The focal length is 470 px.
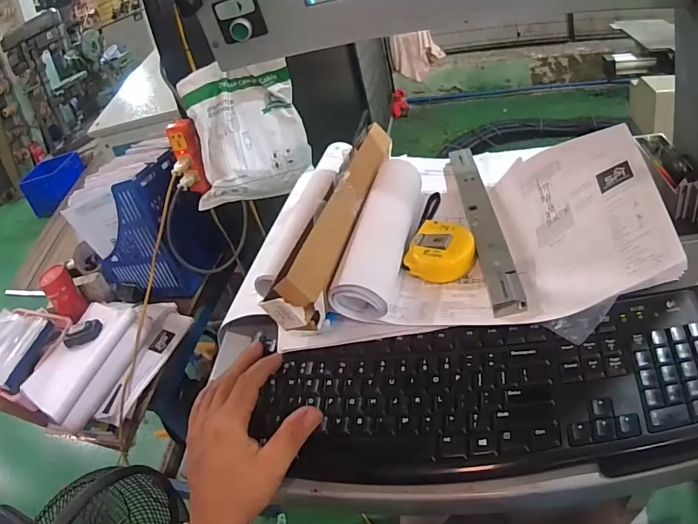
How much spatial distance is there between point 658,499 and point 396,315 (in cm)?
123.7

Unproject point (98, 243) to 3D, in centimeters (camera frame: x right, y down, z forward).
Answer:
(-64.7, -2.9, 109.1)

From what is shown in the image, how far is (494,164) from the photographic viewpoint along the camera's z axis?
1.962ft

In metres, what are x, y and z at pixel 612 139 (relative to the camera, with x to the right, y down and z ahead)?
(0.266, -0.121, 0.412)

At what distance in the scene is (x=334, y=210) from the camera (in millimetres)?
476

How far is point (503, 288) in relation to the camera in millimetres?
405

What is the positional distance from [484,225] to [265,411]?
0.959ft

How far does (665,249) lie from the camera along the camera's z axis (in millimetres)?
315

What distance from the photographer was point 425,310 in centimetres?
43.9

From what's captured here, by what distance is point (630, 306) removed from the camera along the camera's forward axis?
0.371 metres

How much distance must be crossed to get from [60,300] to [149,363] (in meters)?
0.370

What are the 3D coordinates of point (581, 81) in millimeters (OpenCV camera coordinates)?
(2056, -1586, 3611)

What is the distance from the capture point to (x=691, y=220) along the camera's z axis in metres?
0.445

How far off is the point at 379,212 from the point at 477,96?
11.937 ft

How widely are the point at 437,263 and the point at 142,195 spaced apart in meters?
0.756

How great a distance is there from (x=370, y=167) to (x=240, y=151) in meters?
0.326

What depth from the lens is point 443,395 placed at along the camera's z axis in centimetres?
37.3

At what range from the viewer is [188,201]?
117.7 centimetres
